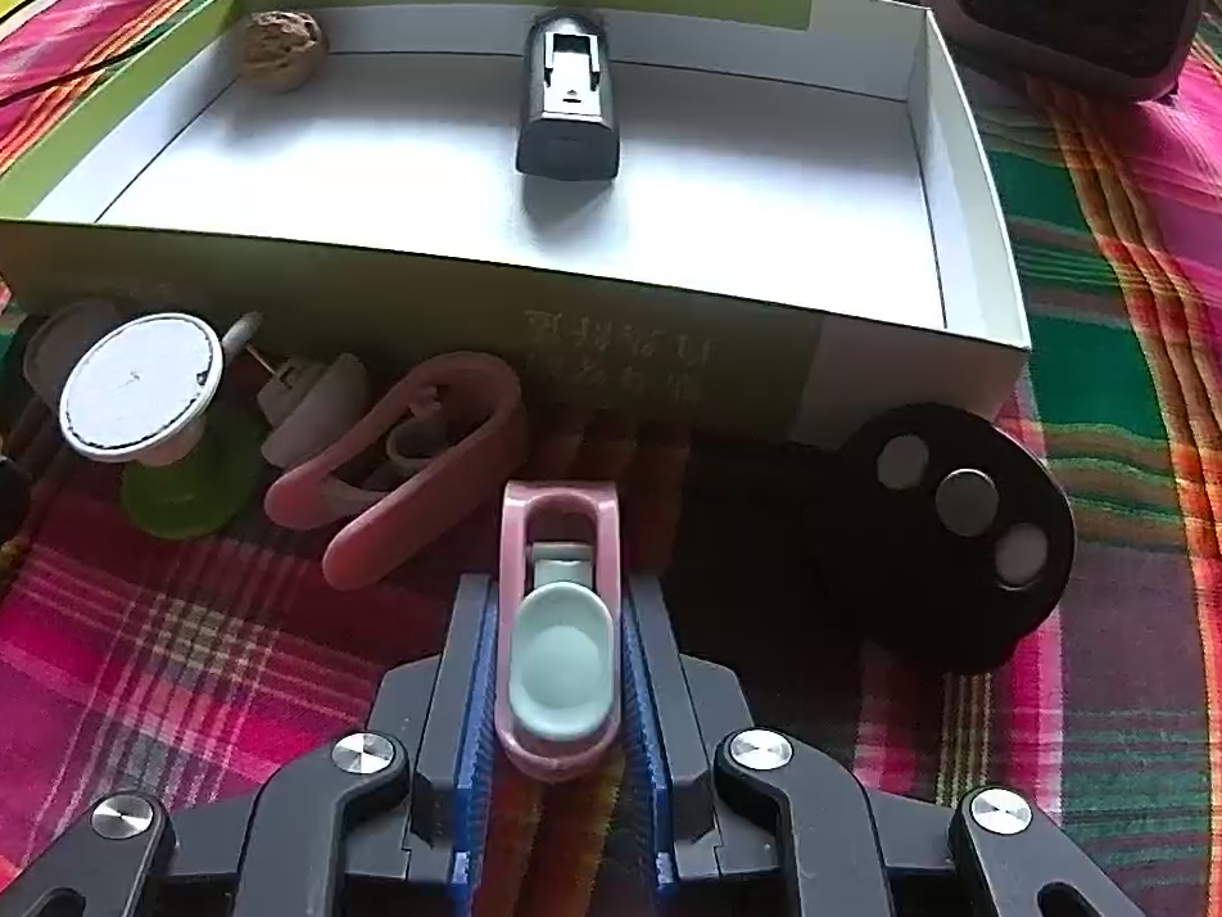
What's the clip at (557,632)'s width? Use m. ~0.017m
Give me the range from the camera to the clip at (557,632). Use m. ~0.105m
